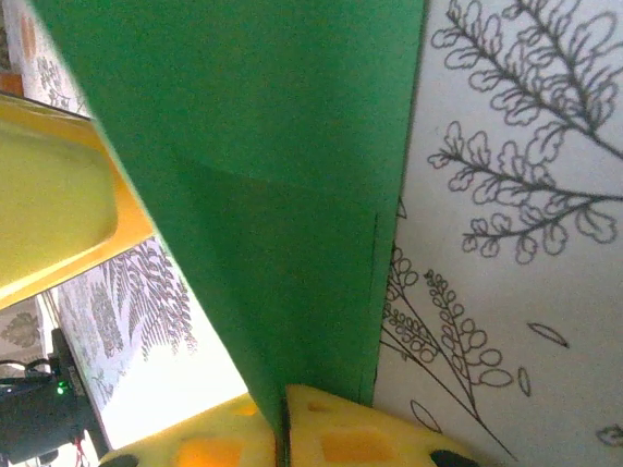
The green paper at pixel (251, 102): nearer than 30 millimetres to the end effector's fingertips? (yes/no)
no
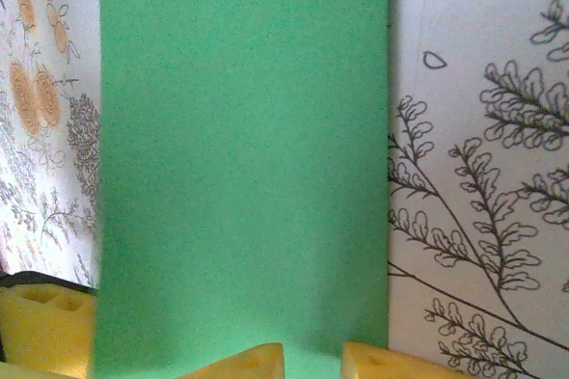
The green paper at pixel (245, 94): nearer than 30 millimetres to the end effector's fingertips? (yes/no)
no
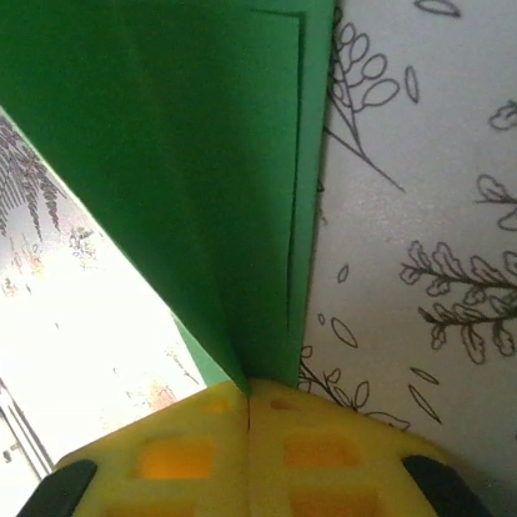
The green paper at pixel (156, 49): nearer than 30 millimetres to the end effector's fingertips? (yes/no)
no
